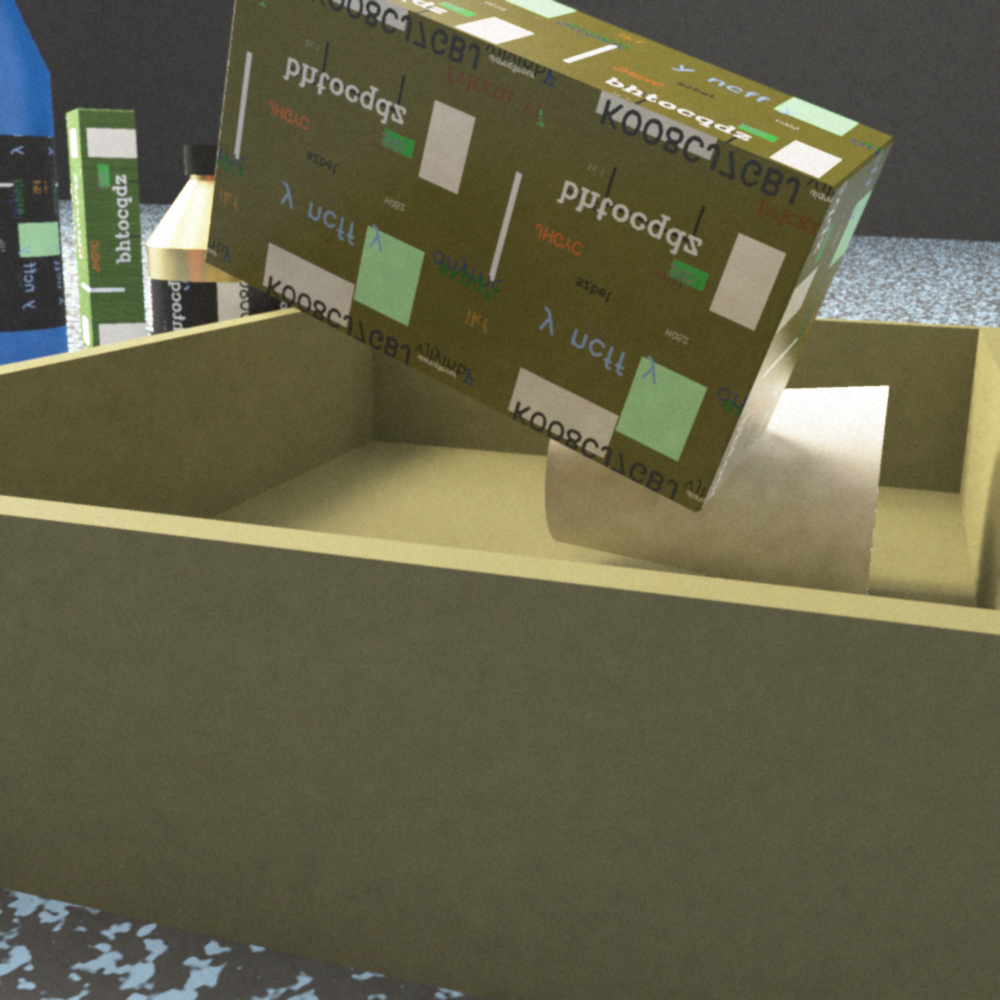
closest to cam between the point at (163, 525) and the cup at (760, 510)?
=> In the depth comparison of the point at (163, 525) and the cup at (760, 510), the closer one is the point at (163, 525).
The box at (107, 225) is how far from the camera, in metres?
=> Seen from the camera, the box at (107, 225) lies at a depth of 0.875 metres.
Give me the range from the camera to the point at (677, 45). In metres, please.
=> The camera sees the point at (677, 45) at a depth of 3.361 metres.
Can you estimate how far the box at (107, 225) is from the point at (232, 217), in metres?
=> The distance of the point at (232, 217) from the box at (107, 225) is about 0.566 metres.
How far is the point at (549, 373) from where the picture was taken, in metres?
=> The camera depth at the point at (549, 373) is 0.329 metres.
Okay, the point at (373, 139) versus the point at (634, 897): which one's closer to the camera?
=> For the point at (373, 139) versus the point at (634, 897), closer to the camera is the point at (634, 897).
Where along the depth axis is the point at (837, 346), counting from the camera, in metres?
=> From the look of it, the point at (837, 346) is 0.541 metres from the camera.
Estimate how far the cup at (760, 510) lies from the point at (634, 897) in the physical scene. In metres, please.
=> From the point at (634, 897) to the cup at (760, 510) it is 0.192 metres.
